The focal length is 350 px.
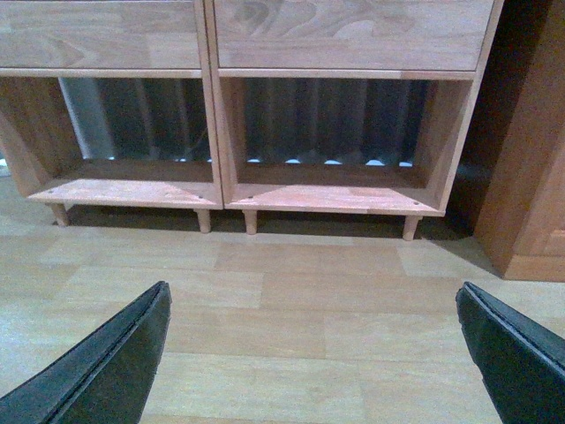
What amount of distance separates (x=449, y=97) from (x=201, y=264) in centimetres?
77.0

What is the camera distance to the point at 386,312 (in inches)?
32.24

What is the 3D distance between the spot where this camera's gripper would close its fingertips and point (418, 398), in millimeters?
671

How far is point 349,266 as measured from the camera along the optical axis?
951 mm

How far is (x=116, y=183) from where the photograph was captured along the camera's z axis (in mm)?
1089

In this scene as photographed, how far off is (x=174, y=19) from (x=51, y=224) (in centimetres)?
78.2

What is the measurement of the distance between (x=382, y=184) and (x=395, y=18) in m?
0.488

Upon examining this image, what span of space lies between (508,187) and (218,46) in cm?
75.4

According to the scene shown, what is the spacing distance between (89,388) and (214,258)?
3.064 ft

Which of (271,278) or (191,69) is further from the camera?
(271,278)

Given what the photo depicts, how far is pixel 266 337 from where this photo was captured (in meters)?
0.760

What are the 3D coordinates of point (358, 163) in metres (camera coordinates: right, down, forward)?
(0.255, -0.175, 1.173)

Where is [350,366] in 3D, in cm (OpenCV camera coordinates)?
(13.5, 30.0, 70.1)

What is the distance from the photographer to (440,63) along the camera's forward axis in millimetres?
744

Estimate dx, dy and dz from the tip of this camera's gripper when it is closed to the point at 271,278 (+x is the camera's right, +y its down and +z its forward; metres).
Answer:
(-0.036, 0.140, 0.814)

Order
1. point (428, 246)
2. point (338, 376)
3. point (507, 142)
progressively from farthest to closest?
point (428, 246), point (507, 142), point (338, 376)

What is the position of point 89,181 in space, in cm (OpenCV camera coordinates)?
(-60.6, -10.9, 109.8)

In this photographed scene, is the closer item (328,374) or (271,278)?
(328,374)

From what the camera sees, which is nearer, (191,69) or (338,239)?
(191,69)

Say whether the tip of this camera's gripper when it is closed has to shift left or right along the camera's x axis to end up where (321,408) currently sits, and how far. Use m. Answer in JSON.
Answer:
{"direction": "right", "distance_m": 0.063}

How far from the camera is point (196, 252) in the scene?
3.295ft

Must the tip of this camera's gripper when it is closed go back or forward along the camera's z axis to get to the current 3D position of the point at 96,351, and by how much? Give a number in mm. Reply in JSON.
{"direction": "back", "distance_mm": 29}

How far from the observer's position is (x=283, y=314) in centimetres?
81.5

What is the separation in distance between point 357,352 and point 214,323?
0.319 m

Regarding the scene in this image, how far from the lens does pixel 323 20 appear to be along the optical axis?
28.05 inches

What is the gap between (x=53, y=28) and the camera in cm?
74.8

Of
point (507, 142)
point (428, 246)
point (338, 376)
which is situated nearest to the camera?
point (338, 376)
